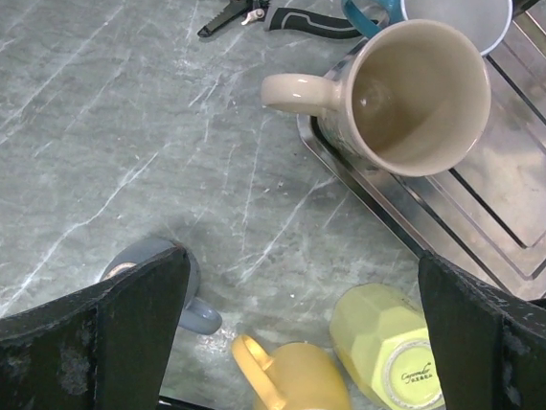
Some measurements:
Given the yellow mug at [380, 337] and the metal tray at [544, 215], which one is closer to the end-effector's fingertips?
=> yellow mug
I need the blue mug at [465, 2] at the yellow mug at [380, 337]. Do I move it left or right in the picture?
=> left
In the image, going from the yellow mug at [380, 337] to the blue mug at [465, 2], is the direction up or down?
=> up
